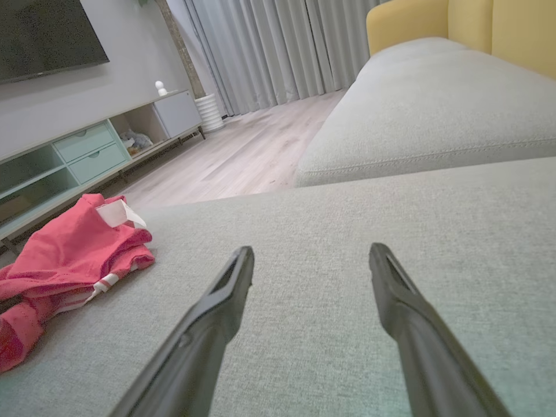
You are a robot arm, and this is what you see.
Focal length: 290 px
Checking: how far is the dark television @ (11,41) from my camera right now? Looks like 75.3 inches.
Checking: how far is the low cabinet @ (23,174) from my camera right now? Looks like 74.7 inches.
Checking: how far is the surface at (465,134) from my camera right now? Looks like 17.2 inches.
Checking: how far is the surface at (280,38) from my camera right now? Looks like 134.0 inches.
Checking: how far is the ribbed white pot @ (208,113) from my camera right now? Looks like 129.8 inches.
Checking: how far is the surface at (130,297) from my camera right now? Looks like 10.3 inches.
